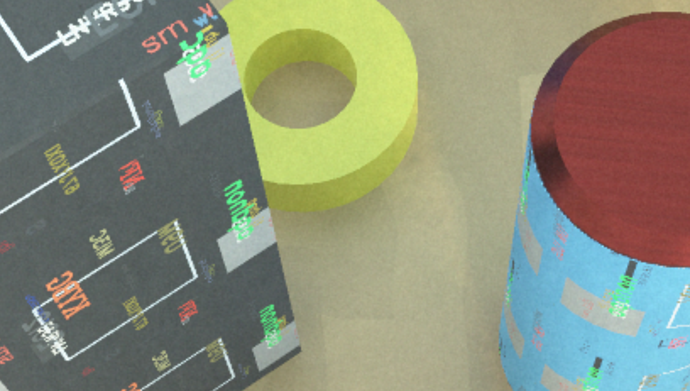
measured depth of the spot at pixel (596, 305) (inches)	11.8
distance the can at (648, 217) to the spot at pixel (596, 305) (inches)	1.4
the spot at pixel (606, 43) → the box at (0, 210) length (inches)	4.7
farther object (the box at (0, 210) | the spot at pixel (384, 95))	spot at pixel (384, 95)
